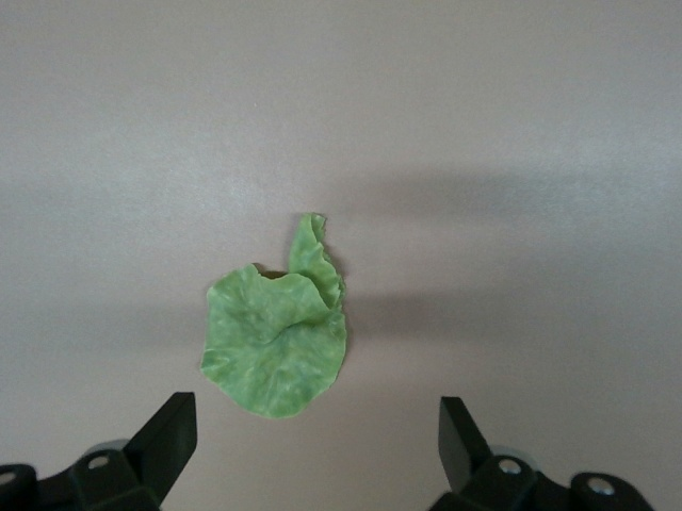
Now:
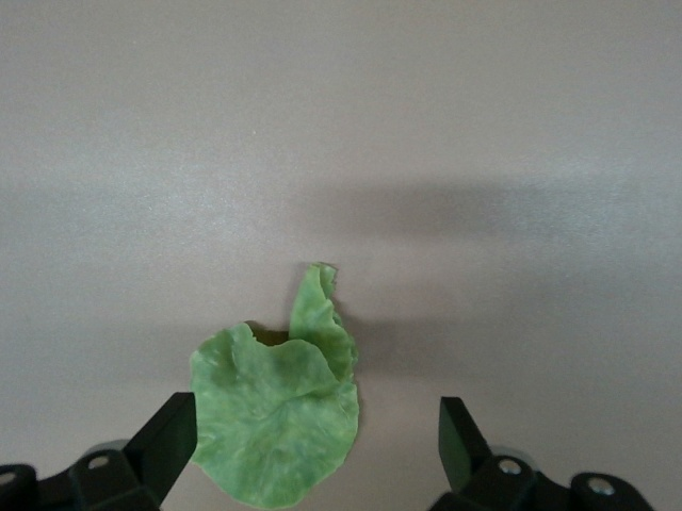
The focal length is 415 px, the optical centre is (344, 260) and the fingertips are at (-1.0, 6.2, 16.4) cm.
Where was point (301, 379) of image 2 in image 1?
[298, 307]
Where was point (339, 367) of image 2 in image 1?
[329, 298]
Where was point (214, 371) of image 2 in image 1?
[227, 303]
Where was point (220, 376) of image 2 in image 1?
[231, 308]
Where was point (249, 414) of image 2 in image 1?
[256, 339]
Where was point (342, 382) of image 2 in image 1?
[332, 312]
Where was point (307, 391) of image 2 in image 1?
[303, 318]
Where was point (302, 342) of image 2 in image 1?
[298, 275]
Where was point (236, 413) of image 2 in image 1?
[245, 338]
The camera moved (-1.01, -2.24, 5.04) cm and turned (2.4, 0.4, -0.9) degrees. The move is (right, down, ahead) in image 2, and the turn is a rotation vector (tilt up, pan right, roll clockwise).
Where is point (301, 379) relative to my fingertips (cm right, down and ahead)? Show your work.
Match in image 1: (298, 307)
Lens distortion: small
With the camera's turn undone = (298, 307) rotated by (-2.4, -0.4, 0.9) degrees = (294, 324)
Disparity in y = 324 − 379 = -55 px
Pixels from centre = 324 − 260 = 64 px
Depth = (focal length × move down − pixels from centre × move ahead) / disparity = (415 × (-2.24) − 64 × 5.04) / (-55) = (-929.6 − 322.56) / (-55) = -1252.16 / (-55) = 22.8 cm
Right of the camera = (x − centre x) × depth / focal length = (301 − 344) × 22.8 / 415 = -2.4 cm
Down from the camera = (y − centre y) × depth / focal length = (379 − 260) × 22.8 / 415 = 6.5 cm
Offset = (right, down, depth) − fingertips = (-2.4, 6.5, 22.8) − (-1.0, 6.2, 16.4) = (-1.4, 0.3, 6.4) cm
Between the fingers? no
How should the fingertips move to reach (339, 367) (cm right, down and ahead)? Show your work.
Match in image 1: (329, 298)
Lens distortion: small
With the camera's turn undone = (329, 298) rotated by (-2.4, -0.4, 0.9) degrees = (325, 315)
Disparity in y = 315 − 367 = -52 px
Pixels from centre = 315 − 260 = 55 px
Depth = (focal length × move down − pixels from centre × move ahead) / disparity = (415 × (-2.24) − 55 × 5.04) / (-52) = (-929.6 − 277.2) / (-52) = -1206.8 / (-52) = 23.2 cm
Right of the camera = (x − centre x) × depth / focal length = (339 − 344) × 23.2 / 415 = -0.3 cm
Down from the camera = (y − centre y) × depth / focal length = (367 − 260) × 23.2 / 415 = 6.0 cm
Offset = (right, down, depth) − fingertips = (-0.3, 6.0, 23.2) − (-1.0, 6.2, 16.4) = (0.7, -0.2, 6.8) cm
Between the fingers? no
